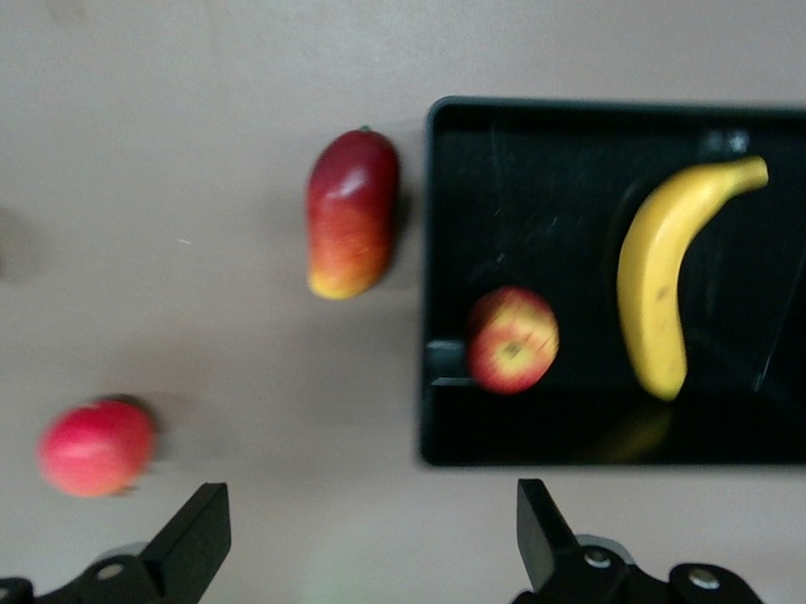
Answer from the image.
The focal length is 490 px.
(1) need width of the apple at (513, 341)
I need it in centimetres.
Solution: 6.4
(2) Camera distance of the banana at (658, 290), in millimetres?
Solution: 357
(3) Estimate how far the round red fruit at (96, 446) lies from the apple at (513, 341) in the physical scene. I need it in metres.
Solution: 0.335
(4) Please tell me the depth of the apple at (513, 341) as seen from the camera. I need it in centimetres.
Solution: 34.2
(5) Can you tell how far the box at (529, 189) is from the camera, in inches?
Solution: 14.5
